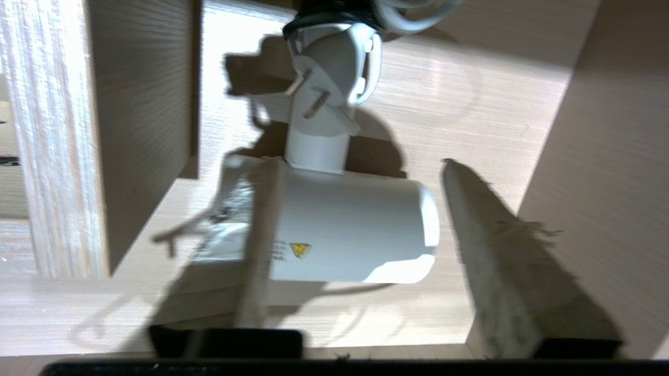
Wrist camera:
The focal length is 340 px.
<question>Distance of the point at (365, 43) from the lens? No need to be exact.</question>
<answer>18 cm</answer>
<question>Estimate the distance from the camera to the point at (347, 16). No need to be exact.</question>
<answer>17 cm</answer>
